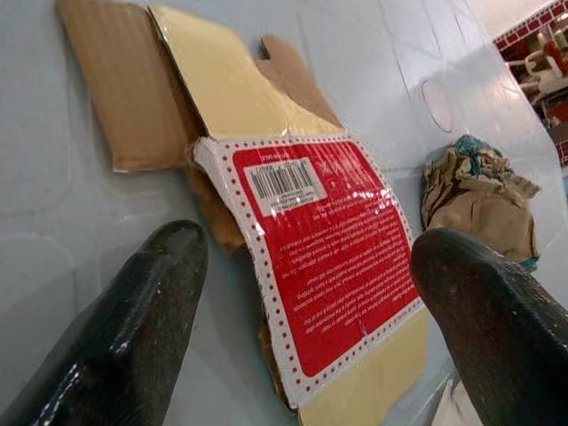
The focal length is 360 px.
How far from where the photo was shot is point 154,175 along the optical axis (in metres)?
0.11

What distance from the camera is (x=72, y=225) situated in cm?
9.1

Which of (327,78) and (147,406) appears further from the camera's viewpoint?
(327,78)

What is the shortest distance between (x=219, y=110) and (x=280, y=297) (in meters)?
0.06

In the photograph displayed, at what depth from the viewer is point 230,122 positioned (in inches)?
4.67

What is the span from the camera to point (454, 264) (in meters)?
0.08

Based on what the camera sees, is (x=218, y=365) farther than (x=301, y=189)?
No

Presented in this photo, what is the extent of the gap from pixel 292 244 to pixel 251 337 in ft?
0.10

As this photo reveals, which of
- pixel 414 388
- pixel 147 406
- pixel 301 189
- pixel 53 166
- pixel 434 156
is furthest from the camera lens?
pixel 434 156

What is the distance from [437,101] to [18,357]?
0.30 m

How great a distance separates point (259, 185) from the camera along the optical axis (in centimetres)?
11.4

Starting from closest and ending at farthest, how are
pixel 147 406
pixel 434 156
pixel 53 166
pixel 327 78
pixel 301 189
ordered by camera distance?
pixel 147 406
pixel 53 166
pixel 301 189
pixel 327 78
pixel 434 156

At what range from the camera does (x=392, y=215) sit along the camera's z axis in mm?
161

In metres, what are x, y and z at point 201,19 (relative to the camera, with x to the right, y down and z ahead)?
(-0.033, -0.075, 0.140)

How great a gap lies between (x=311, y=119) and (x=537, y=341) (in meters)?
0.12

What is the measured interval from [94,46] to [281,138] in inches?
2.53

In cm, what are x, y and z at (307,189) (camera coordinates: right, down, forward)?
(0.7, -0.8, 12.9)

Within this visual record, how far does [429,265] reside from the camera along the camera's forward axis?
0.09 m

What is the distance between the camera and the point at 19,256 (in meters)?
0.08

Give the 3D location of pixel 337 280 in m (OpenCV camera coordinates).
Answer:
(0.018, 0.023, 0.125)

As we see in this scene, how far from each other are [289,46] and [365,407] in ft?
0.51

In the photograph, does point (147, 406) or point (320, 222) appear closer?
point (147, 406)

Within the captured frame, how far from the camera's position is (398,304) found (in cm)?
14.5
